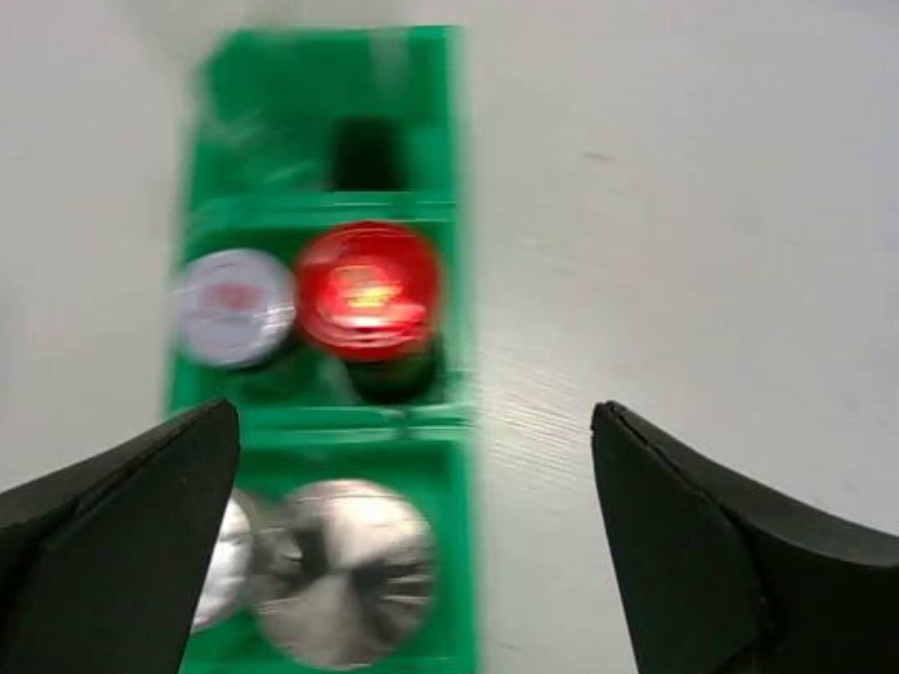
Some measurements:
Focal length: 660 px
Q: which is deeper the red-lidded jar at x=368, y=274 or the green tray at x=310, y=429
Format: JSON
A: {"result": "green tray"}
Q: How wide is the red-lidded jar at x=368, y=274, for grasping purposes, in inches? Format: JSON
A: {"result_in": 2.3}
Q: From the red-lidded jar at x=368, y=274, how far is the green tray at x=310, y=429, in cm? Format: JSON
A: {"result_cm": 10.6}
